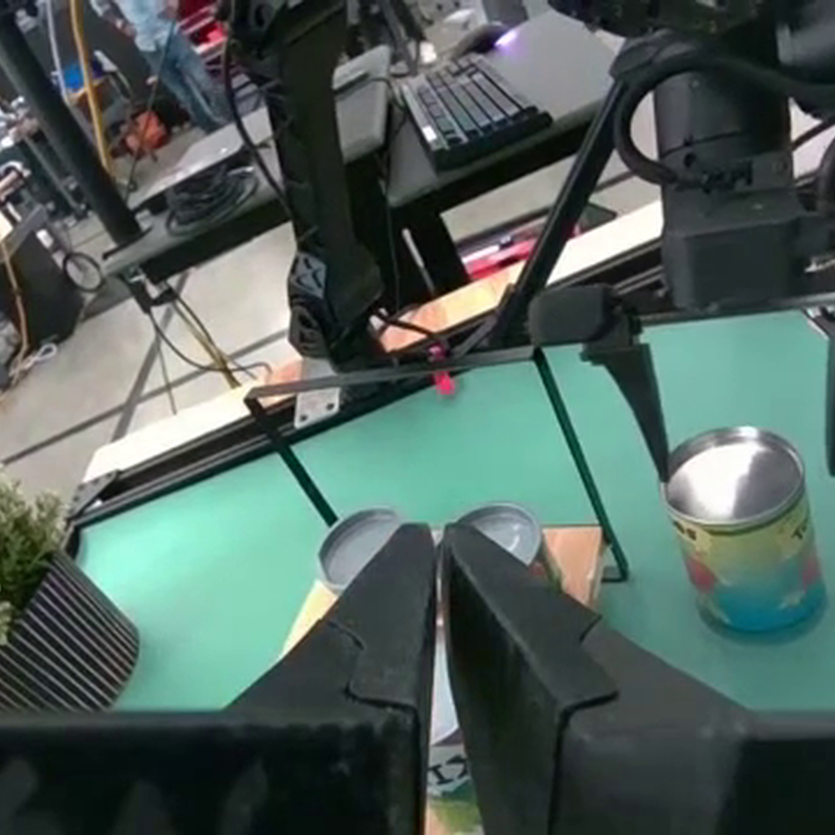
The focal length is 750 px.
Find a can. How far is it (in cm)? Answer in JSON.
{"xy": [736, 497], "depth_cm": 36.1}
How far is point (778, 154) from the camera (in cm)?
31.5
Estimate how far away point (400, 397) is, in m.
0.74
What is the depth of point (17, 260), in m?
4.32
